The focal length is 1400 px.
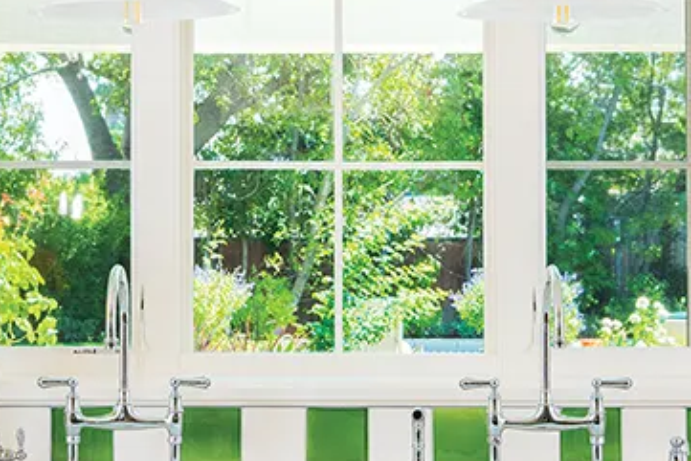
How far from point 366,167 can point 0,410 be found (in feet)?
2.73

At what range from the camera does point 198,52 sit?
9.06ft

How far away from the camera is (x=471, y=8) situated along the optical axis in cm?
210

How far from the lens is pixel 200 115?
9.09 ft

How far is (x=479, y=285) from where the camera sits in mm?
2775

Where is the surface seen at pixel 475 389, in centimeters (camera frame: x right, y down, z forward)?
(24, 29, 261)

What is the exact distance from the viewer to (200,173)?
2771 millimetres

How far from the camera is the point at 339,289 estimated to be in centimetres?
276

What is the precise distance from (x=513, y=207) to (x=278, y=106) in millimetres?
506

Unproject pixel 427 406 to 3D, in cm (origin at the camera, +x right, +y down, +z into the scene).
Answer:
(15, 33, 261)

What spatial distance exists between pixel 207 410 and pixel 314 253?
38cm

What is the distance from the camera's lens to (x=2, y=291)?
109 inches

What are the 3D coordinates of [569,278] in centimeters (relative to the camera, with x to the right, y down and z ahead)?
(44, 9, 277)

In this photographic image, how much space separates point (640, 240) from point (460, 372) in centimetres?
44

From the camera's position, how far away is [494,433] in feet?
8.18

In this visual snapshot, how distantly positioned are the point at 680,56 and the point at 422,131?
53cm

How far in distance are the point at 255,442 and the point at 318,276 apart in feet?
1.18

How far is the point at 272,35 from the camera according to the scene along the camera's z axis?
2.76 meters
